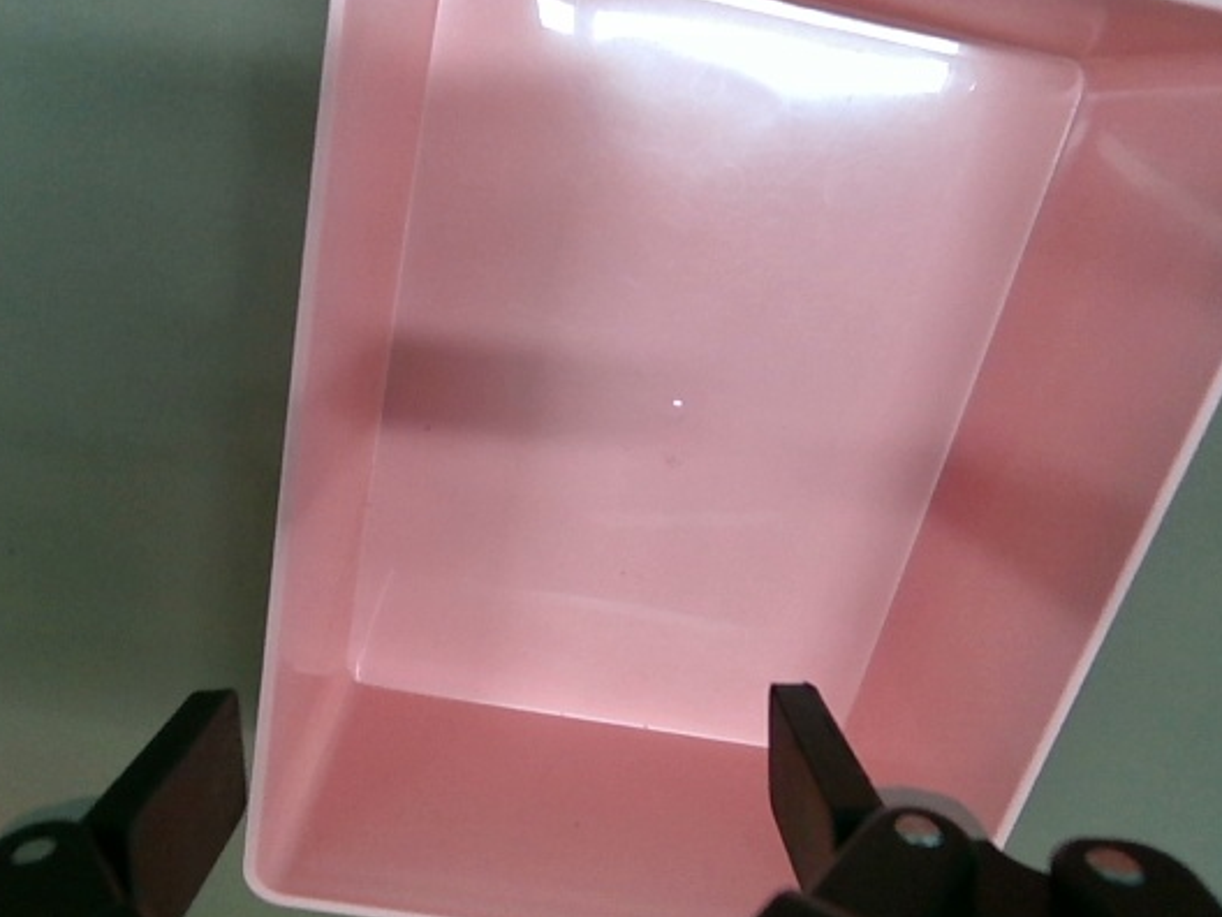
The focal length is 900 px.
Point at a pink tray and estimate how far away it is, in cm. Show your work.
Pixel: (318, 279)
Opposite edges: (294, 355), (1194, 446)
Size in the image = √((1194 − 294)² + (446 − 355)²) = 905 px
Real size ≈ 24.1 cm
Depth = focal length × real size ÷ size in the image = 900 × 24.1 ÷ 905 = 24.0 cm
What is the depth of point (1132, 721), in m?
0.395
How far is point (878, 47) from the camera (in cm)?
29.7
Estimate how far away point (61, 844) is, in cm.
10.4
